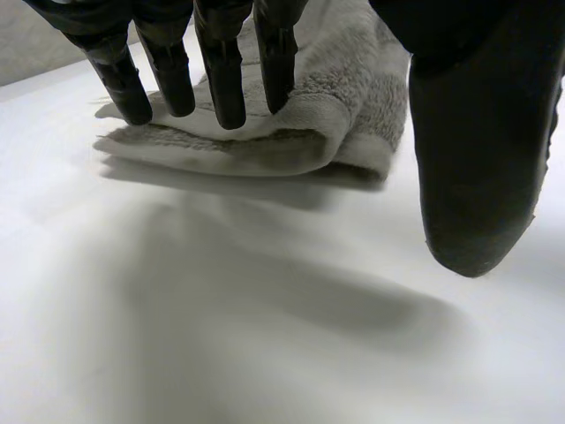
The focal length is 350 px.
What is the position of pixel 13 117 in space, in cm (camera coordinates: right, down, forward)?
(-36.9, -13.4, 47.0)

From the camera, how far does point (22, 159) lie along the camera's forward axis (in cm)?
37.0

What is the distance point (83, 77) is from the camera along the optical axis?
0.587 meters

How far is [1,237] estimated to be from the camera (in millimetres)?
265

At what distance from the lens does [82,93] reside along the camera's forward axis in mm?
522

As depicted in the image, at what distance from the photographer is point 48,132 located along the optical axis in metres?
0.418

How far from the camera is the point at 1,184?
331 mm

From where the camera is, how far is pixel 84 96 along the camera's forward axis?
1.674 feet

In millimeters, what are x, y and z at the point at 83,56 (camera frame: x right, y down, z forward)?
(-394, -313, 676)

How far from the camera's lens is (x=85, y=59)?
0.680m

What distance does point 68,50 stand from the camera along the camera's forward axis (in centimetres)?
65.7

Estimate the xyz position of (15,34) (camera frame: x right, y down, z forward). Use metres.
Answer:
(-0.459, -0.310, 0.590)
